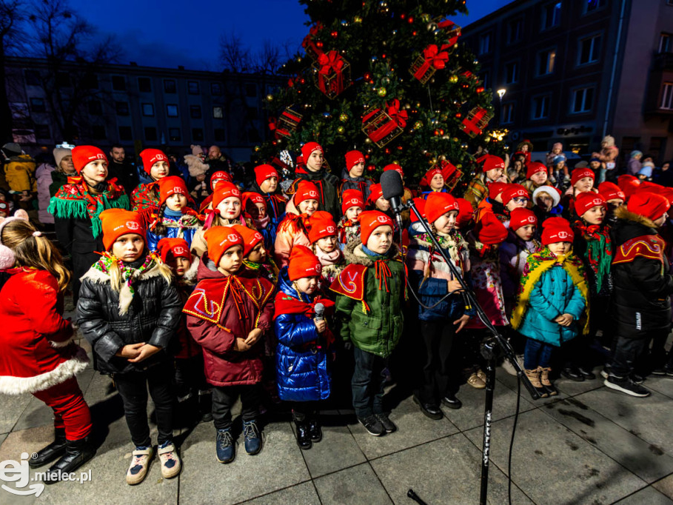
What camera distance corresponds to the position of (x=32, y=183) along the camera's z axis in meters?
8.14

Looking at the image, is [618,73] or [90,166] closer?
[90,166]

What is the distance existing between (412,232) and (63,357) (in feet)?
10.6

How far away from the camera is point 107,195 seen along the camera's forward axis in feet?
13.8

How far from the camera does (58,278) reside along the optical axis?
281 cm

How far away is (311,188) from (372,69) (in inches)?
165

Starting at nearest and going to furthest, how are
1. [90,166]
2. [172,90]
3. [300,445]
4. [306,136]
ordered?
[300,445]
[90,166]
[306,136]
[172,90]

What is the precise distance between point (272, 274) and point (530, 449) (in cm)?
285

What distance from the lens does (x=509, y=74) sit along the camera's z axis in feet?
97.5

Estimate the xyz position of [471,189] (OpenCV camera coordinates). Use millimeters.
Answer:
(2436, -1137, 6242)

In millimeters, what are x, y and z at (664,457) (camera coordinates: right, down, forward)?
(2807, 1756, 2939)

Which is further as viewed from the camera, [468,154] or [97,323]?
[468,154]

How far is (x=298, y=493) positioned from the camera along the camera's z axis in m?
2.67

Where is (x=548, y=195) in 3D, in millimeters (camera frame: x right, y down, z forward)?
(3194, -863, 5197)

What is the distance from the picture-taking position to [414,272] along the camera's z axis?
11.2 ft

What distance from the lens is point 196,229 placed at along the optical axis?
4.10 m

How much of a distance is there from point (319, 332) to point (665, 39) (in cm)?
3292

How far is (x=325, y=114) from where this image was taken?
7358mm

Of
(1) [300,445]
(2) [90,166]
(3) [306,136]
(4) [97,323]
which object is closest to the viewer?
(4) [97,323]

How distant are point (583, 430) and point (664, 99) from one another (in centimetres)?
3045

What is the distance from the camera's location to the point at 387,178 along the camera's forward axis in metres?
2.21

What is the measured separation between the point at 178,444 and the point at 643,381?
201 inches

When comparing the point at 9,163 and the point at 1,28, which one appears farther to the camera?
the point at 1,28
